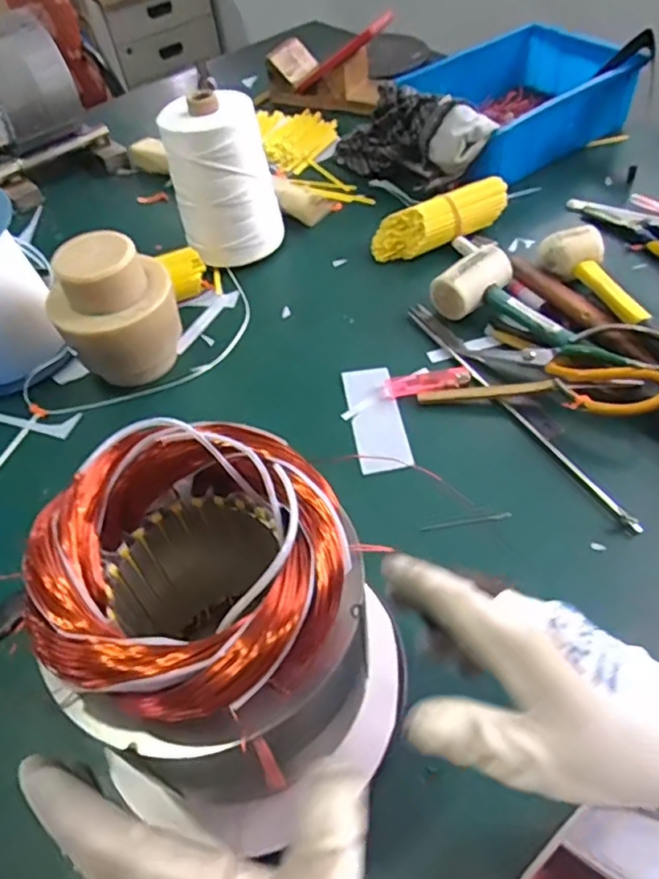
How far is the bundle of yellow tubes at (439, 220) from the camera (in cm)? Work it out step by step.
Edge pixels: (370, 250), (507, 192)
True size ≈ 16.9 cm
Size in pixels = sqrt((507 - 370)^2 + (250 - 192)^2) = 149 px
Focal length ≈ 620 px
Depth = focal length * true size / size in pixels = 620 * 16.9 / 149 = 70.3 cm
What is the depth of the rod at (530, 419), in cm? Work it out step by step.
Edge pixels: (409, 309), (643, 529)
True size ≈ 28.5 cm
Size in pixels = sqrt((643 - 409)^2 + (529 - 309)^2) = 321 px
Depth = focal length * true size / size in pixels = 620 * 28.5 / 321 = 55.0 cm
